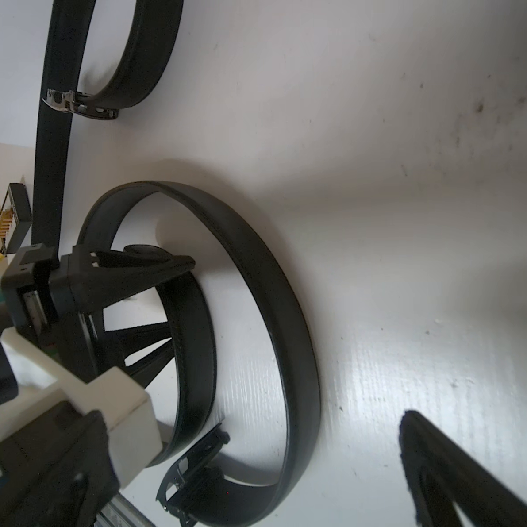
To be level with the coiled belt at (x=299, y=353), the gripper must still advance 63 mm.
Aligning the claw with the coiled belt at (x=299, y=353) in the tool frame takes 28 mm right and 27 mm down.
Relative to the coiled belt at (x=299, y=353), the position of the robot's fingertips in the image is lower.
